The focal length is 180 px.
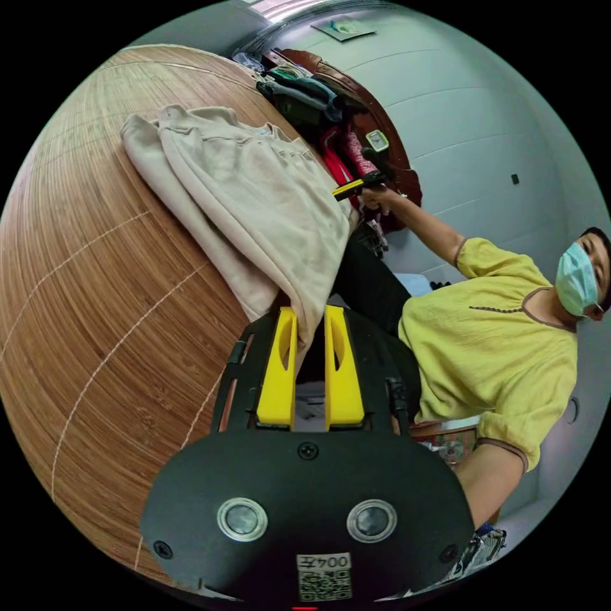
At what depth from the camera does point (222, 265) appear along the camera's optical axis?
0.137 meters

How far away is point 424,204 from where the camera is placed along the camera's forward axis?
1.264 meters

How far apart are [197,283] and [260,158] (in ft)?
0.751

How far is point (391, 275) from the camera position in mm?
620

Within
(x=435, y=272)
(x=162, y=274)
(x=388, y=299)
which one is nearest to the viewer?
(x=162, y=274)

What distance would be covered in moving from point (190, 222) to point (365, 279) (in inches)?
21.95

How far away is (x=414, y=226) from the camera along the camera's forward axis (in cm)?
49.0

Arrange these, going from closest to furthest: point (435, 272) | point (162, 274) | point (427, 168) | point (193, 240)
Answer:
1. point (162, 274)
2. point (193, 240)
3. point (427, 168)
4. point (435, 272)

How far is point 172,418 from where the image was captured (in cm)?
8.5

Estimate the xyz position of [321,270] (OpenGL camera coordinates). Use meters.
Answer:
(0.020, 0.060, -0.253)

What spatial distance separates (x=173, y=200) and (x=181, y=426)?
0.171 metres

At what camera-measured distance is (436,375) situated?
387 mm

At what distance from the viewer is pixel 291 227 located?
22.3cm

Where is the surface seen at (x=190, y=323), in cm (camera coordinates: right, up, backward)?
(-8.8, -0.9, -11.8)

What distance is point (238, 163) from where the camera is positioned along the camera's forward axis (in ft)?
0.605

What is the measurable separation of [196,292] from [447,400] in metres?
0.581

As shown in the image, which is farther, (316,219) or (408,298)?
(408,298)

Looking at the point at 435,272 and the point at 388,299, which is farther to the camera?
the point at 435,272

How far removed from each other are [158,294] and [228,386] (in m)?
0.091

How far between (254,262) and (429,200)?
6.075 ft

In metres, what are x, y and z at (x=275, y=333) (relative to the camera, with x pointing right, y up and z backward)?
(-0.018, -0.012, -0.099)

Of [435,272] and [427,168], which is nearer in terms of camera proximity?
[427,168]

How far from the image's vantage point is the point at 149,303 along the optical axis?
96mm
